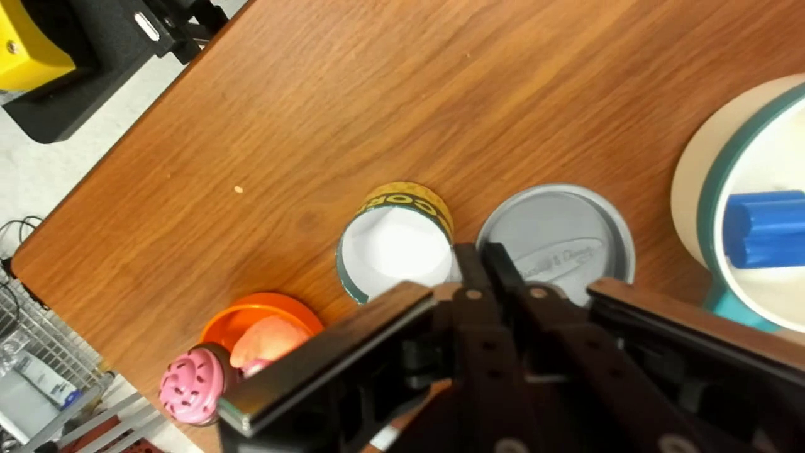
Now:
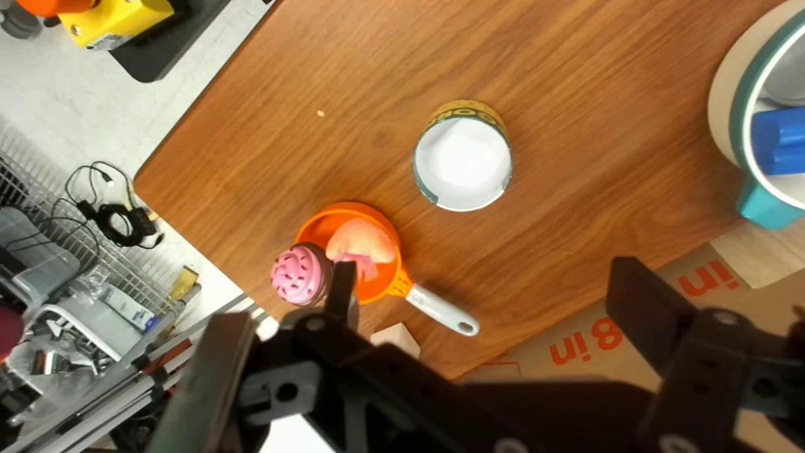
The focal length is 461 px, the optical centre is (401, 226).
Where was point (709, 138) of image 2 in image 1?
[674, 236]
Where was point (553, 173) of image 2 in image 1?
hidden
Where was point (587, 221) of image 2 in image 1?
hidden
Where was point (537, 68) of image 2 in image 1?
[486, 151]
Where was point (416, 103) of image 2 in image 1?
[350, 183]
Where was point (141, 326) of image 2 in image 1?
[60, 401]
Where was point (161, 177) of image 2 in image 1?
[46, 254]
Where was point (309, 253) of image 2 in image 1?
[211, 358]
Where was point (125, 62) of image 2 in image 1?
[21, 120]
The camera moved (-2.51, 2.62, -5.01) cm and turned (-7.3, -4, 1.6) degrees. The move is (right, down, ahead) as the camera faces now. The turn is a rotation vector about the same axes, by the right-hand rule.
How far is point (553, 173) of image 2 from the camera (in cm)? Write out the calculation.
In image 1: hidden, so can't triangulate
Depth by eye ≈ 34.5 cm
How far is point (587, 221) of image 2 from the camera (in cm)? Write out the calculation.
In image 1: hidden, so can't triangulate
Depth by eye ≈ 35.7 cm
